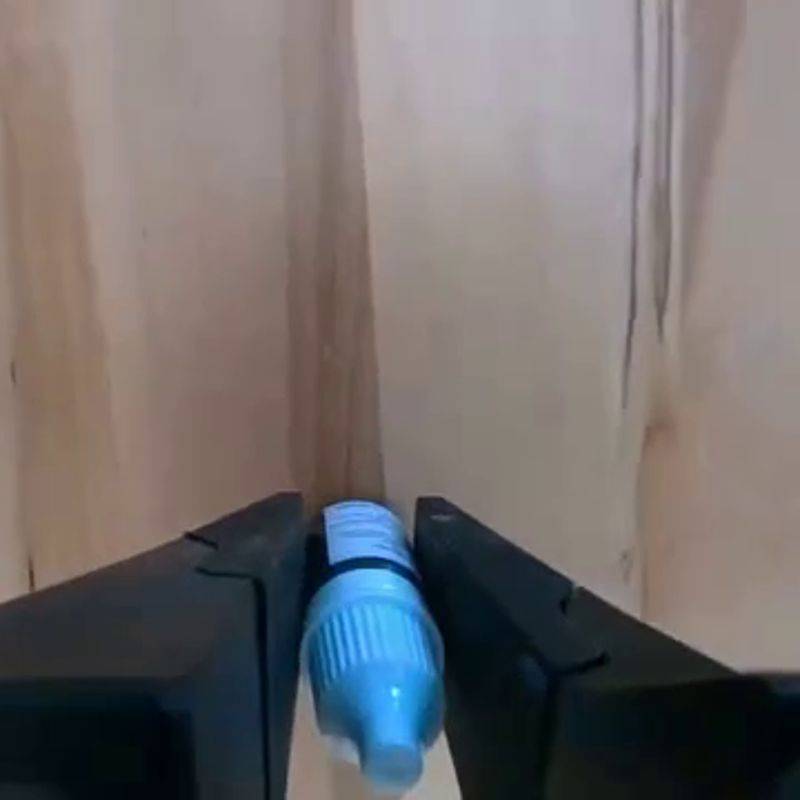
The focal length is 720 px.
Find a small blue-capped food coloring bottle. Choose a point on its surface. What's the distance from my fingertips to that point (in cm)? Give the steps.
Where the fingertips would meet: pixel (368, 522), depth ≈ 10.9 cm
Small blue-capped food coloring bottle: pixel (367, 623), depth ≈ 8.0 cm
Ahead = object depth − fingertip depth = 8.0 − 10.9 = -2.9 cm
Right of the fingertips ≈ -0.3 cm
Down from the fingertips ≈ 0.6 cm
Distance = √(ahead² + right² + down²) = √((-2.9)² + (-0.3)² + 0.6²) = 3.0 cm
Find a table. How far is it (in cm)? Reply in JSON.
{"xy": [752, 334], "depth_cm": 9.9}
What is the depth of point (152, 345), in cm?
11.4
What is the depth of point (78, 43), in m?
0.106
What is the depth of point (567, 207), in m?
0.100
